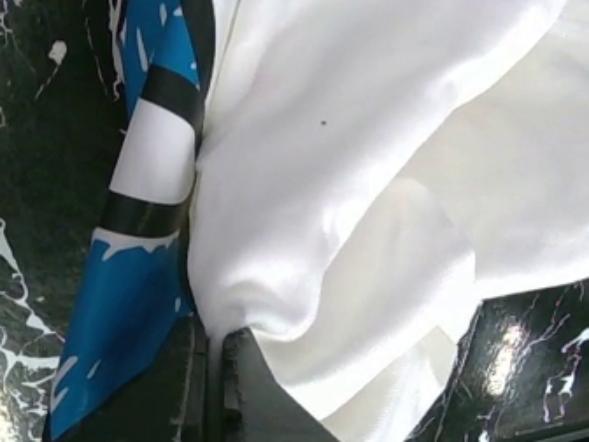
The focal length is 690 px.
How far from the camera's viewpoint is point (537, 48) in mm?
228

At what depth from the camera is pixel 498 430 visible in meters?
0.407

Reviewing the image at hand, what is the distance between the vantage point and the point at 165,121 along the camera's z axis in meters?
0.134

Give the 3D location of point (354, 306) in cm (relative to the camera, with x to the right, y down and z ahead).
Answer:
(1.5, 2.1, 17.3)

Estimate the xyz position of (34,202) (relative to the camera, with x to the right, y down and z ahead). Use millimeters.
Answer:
(-89, -6, 227)

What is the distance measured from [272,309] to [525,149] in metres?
0.116

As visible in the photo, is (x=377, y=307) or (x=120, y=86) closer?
(x=377, y=307)

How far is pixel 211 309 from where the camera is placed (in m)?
0.133

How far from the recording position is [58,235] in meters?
0.237

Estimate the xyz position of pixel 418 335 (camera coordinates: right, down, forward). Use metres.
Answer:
(0.031, 0.029, 0.177)

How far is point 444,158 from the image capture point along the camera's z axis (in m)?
0.212

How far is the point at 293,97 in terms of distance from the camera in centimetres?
16.8

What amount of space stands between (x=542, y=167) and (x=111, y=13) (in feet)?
0.452

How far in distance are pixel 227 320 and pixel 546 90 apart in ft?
0.470

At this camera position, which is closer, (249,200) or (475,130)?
(249,200)

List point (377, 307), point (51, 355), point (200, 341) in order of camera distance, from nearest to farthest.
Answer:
point (200, 341)
point (377, 307)
point (51, 355)

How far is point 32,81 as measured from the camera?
0.204 metres

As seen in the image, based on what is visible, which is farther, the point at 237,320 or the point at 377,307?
the point at 377,307

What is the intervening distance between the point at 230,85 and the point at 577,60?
127 millimetres

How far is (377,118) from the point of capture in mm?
171

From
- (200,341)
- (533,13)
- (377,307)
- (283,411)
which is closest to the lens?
(283,411)

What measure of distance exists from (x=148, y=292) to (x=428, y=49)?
97mm

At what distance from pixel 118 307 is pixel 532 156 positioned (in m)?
0.139
